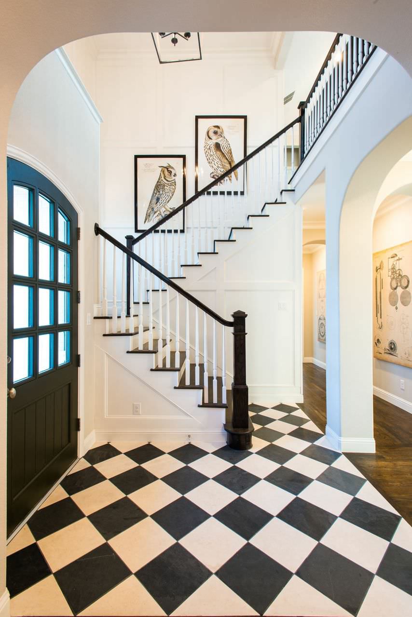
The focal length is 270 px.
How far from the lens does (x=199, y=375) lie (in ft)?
8.45

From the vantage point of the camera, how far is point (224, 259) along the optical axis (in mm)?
3629

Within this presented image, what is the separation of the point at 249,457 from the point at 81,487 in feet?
4.33

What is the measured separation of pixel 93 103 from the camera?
245cm

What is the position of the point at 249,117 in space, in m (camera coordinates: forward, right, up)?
(4.30, 0.70, 3.08)

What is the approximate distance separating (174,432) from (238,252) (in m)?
2.36

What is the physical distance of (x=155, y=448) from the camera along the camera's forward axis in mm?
2455

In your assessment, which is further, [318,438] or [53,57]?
[318,438]

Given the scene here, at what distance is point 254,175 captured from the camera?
4.11 meters

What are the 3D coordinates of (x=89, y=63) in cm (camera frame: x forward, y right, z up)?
(405, -177, 374)

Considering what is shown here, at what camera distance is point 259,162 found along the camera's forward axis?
407cm

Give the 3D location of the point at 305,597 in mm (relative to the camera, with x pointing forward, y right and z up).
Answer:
(1162, 433, -1262)

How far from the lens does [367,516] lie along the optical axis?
164 cm

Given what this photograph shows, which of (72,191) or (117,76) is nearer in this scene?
(72,191)

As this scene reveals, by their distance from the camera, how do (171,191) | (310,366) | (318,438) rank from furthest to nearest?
(310,366), (171,191), (318,438)

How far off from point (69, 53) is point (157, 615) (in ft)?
15.5

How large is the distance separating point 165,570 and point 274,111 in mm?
5524

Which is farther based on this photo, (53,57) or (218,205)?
(218,205)

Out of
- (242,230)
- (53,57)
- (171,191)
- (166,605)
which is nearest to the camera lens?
(166,605)

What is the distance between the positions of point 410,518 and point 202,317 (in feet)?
8.67

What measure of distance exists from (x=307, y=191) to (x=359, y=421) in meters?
2.58

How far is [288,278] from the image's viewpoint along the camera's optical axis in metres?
3.69

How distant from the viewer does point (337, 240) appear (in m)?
2.45
